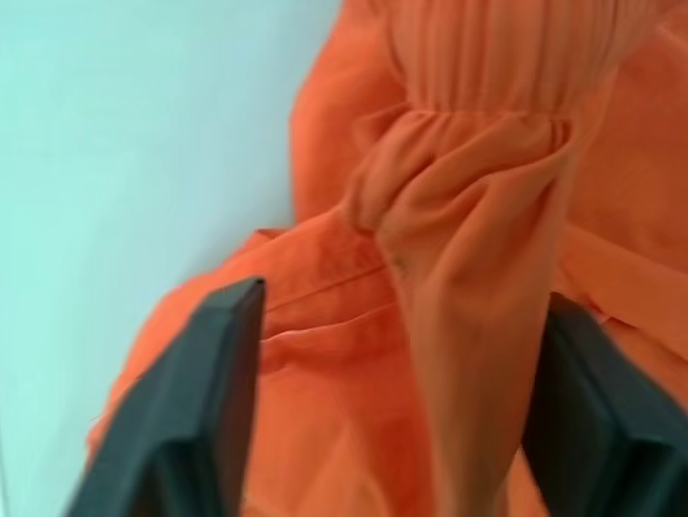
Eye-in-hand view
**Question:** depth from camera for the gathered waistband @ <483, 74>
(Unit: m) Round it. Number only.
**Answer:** 0.07

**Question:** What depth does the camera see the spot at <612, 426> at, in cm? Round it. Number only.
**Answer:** 6

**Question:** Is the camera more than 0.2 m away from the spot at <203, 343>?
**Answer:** no

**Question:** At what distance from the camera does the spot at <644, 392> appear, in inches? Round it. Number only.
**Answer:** 3

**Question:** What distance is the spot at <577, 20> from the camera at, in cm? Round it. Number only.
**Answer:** 7

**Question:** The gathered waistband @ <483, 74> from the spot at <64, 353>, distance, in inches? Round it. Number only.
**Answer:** 9

